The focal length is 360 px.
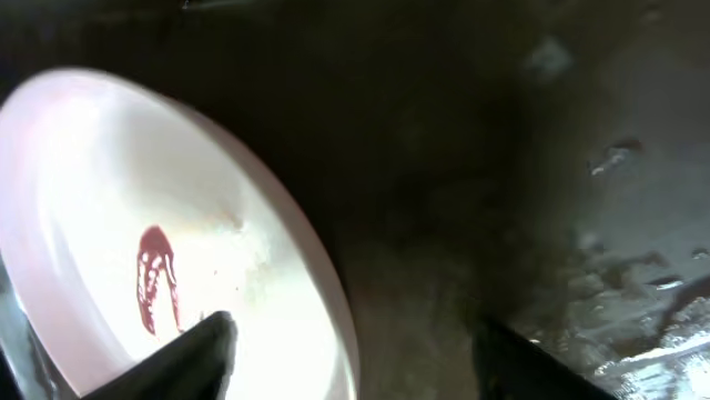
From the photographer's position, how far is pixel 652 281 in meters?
0.08

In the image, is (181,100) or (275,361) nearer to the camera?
(181,100)

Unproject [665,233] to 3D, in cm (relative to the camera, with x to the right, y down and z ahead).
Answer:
(7.0, 0.8, 7.9)

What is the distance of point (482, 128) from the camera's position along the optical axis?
89mm

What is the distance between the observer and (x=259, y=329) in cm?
14.5

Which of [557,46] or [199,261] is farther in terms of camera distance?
[199,261]

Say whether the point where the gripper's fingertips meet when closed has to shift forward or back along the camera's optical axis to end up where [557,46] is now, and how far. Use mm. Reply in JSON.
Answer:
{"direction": "back", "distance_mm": 18}

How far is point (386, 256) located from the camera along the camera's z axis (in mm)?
111

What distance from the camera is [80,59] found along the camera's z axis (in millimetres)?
144

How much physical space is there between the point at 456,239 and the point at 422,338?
3.7 cm

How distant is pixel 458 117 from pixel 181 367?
0.269 feet

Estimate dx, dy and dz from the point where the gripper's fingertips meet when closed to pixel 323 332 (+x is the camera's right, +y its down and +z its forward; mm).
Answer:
(-10, 13, 35)

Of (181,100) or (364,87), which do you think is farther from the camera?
(181,100)

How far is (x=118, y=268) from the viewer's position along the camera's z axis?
174 millimetres

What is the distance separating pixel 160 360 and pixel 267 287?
68 mm

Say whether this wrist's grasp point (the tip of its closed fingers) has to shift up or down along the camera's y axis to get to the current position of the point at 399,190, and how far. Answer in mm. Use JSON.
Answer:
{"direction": "up", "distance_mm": 37}

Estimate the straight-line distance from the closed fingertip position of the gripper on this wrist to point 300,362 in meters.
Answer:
0.06

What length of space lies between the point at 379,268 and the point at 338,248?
15mm

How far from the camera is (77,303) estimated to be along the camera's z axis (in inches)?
7.75

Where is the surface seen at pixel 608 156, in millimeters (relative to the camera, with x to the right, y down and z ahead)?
(57, -9, 79)

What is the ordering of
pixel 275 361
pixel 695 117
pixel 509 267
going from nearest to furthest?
1. pixel 695 117
2. pixel 509 267
3. pixel 275 361

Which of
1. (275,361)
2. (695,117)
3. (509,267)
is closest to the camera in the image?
(695,117)

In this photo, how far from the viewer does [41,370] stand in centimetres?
25.3

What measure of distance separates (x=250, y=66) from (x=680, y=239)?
120 mm

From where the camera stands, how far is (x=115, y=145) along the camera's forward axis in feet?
0.47

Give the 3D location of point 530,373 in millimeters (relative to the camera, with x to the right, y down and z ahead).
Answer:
(33, 32, 65)

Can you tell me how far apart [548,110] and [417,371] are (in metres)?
0.09
